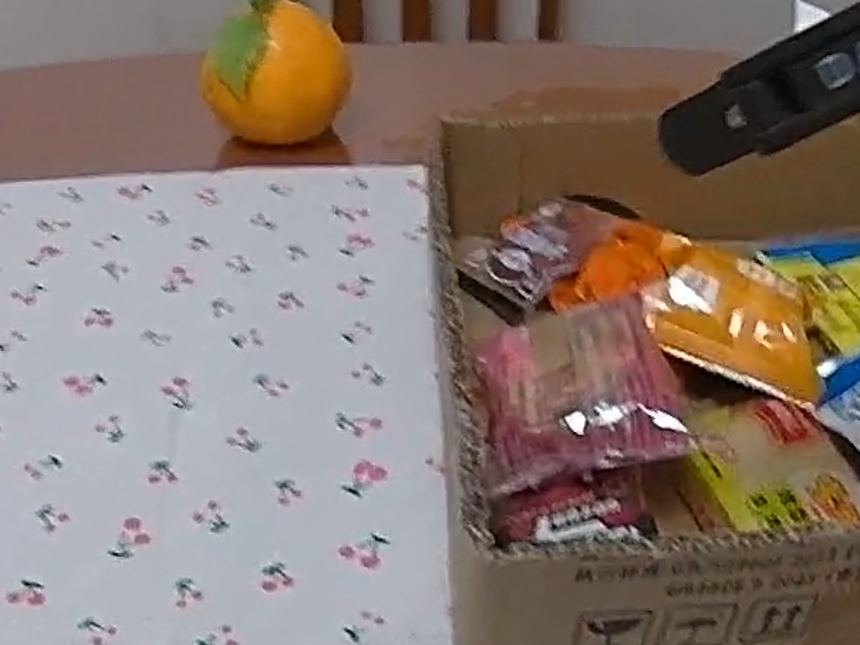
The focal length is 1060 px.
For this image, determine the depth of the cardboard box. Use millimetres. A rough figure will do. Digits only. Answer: 263
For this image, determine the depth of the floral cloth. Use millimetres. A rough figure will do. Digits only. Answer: 395
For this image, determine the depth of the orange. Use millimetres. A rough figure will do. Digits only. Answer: 529
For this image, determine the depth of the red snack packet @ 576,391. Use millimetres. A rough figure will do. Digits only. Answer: 322
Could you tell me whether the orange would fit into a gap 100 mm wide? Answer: Yes
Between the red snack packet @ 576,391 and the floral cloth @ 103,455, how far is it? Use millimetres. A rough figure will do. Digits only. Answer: 176
